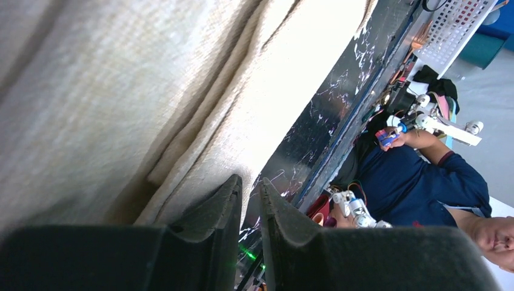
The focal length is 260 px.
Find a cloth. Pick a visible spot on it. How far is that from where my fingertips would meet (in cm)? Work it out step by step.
Where the fingertips would meet: at (248, 179), depth ≈ 14.9 cm
Cloth: at (441, 86), depth ≈ 210.6 cm
Ahead = object depth − fingertip depth = 210.6 − 14.9 = 195.7 cm
Right of the fingertips ≈ 154.3 cm
Down from the fingertips ≈ -51.9 cm
Total distance = √(ahead² + right² + down²) = √(195.7² + 154.3² + (-51.9)²) = 254.6 cm
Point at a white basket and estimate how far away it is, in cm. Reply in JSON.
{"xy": [457, 19], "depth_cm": 63.9}
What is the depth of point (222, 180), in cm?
13.0
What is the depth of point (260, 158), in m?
0.164
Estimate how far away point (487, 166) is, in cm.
222.0
